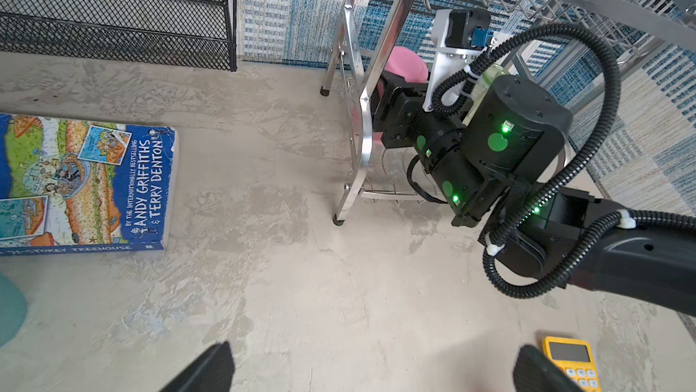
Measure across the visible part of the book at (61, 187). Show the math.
True size: about 13.4 cm
Edge pixels: (56, 253), (68, 119)
Apparent size = sqrt((68 - 56)^2 + (253 - 119)^2) = 135 px
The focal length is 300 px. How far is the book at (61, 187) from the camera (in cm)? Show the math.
Depth = focal length * true size / apparent size = 300 * 13.4 / 135 = 29.8 cm
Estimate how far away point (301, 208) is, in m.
0.410
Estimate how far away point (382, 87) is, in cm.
34.4
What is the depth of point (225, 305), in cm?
32.5
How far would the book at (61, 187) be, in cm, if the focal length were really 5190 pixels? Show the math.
Depth = focal length * true size / apparent size = 5190 * 13.4 / 135 = 515.2 cm
